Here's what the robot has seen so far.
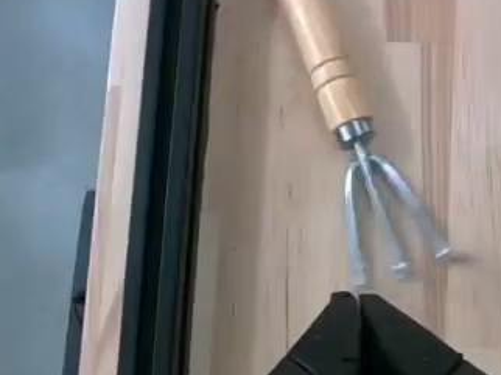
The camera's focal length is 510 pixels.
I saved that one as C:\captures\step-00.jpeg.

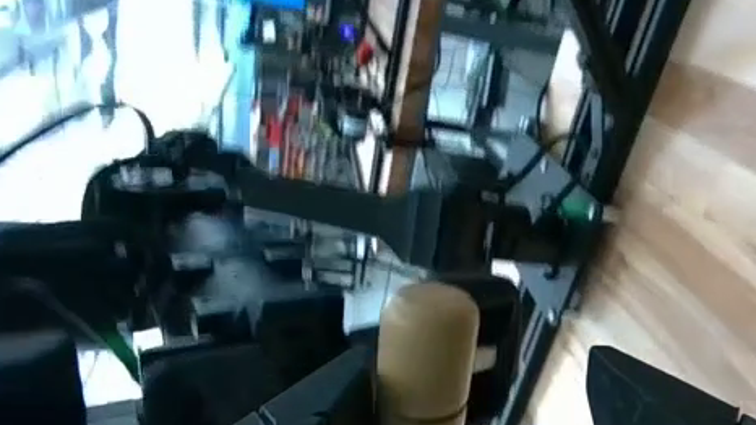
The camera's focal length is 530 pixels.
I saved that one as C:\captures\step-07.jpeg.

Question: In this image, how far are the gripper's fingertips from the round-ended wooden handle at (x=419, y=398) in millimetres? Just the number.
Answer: 23

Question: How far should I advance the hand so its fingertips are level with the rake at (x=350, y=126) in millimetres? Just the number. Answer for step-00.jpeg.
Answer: 104

